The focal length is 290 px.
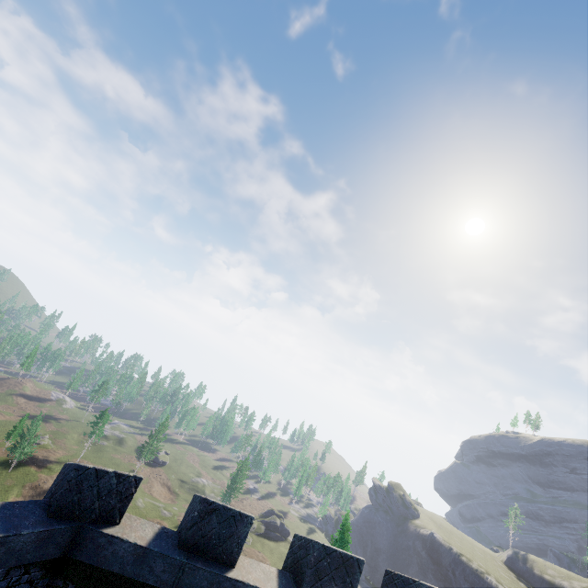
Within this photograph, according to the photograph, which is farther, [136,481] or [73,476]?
[136,481]

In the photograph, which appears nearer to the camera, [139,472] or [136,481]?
[136,481]

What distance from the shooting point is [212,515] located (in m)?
6.59

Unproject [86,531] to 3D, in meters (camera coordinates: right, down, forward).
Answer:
(-4.05, 4.64, 5.75)

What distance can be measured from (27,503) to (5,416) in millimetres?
94891

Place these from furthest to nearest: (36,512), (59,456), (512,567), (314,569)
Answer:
(512,567), (59,456), (314,569), (36,512)

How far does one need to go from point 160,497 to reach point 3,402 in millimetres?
48413

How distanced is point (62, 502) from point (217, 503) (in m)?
3.00

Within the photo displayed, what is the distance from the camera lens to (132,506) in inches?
2376

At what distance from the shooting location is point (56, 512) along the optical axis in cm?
560

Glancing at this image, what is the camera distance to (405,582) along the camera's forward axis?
25.6 feet

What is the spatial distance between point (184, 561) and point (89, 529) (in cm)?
198

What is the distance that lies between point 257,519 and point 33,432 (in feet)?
182

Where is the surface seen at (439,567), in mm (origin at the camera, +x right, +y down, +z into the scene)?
(35446, 66531, 71562)

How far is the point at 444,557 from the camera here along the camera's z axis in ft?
236

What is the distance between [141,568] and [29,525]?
2219 millimetres

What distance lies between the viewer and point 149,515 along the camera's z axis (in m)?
60.2

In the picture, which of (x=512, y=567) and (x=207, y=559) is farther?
(x=512, y=567)

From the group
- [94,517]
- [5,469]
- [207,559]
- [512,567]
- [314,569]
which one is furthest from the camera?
[512,567]

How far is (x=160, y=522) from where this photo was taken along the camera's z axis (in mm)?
59156

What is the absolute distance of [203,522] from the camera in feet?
21.4

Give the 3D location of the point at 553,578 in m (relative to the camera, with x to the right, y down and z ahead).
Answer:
(64.28, 70.42, 72.81)

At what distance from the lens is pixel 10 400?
7894 centimetres
